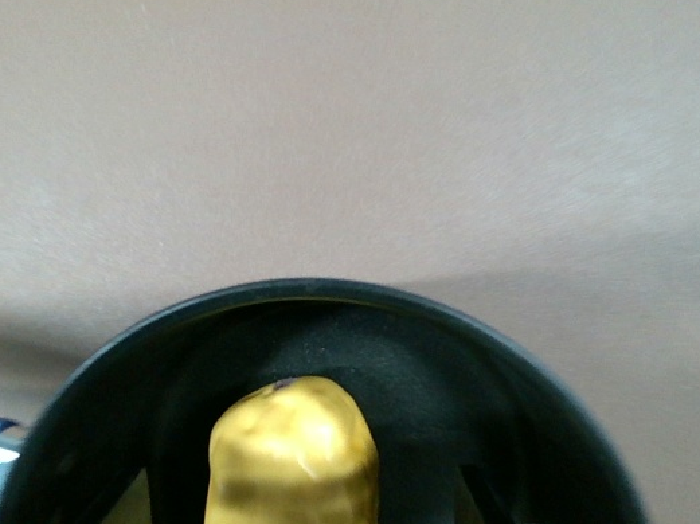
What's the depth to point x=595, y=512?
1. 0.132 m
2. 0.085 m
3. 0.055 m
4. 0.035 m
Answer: 1
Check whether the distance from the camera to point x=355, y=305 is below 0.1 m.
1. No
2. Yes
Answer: 1
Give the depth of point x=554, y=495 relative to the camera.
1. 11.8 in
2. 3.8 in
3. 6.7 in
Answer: 3
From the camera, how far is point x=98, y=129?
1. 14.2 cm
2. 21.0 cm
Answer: 2
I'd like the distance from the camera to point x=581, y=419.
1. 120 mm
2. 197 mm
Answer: 1
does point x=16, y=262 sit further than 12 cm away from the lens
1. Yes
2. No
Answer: 1
